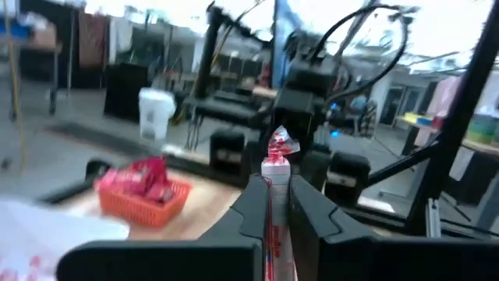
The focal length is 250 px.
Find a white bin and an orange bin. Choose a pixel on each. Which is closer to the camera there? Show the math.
White bin: pixel (157, 101), depth ≈ 357.1 cm
Orange bin: pixel (129, 207), depth ≈ 44.9 cm
Compare the depths: 44.9 < 357.1
Closer: orange bin
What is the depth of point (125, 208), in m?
0.453
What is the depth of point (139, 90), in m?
4.033
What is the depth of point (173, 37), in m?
4.633
